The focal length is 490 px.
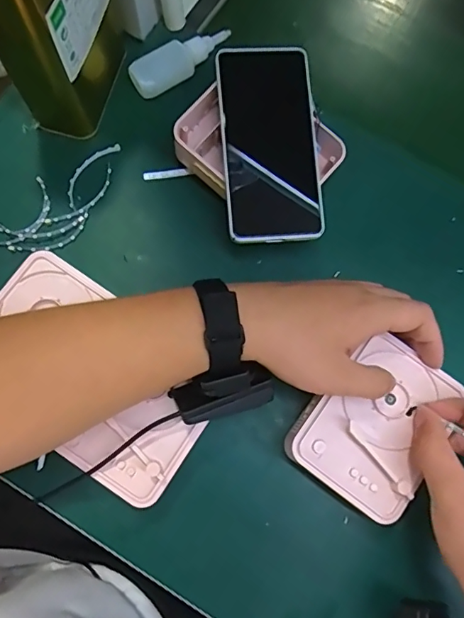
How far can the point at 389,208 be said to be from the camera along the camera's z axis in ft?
1.722

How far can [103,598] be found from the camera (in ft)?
1.389

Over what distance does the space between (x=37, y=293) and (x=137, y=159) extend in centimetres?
16.2

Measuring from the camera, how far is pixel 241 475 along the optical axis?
40.5cm

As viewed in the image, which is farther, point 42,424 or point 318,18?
point 318,18

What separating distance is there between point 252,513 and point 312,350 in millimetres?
157

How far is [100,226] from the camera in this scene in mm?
445

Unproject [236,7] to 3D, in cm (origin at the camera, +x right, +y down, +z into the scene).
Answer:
(0.6, -36.9, 59.4)

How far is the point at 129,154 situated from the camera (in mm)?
458

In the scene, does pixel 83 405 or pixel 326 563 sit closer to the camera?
pixel 83 405

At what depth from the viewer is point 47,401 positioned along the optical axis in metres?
0.298

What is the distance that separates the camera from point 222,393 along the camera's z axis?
1.123 ft

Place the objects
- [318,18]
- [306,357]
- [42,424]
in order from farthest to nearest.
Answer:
[318,18], [306,357], [42,424]

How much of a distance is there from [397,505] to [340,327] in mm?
146

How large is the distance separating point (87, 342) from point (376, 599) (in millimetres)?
299

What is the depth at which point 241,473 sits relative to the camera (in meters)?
0.405

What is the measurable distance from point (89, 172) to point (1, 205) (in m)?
0.084

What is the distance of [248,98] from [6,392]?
290mm

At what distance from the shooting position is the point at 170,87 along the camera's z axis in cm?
46.8

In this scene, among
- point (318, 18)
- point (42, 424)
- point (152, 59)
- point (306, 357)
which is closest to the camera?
point (42, 424)

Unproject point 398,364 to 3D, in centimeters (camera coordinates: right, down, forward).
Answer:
(13.2, 4.4, 38.6)

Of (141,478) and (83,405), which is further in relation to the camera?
(141,478)

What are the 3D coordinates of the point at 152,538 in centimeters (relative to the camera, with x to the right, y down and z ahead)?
(-6.4, 18.6, 39.2)
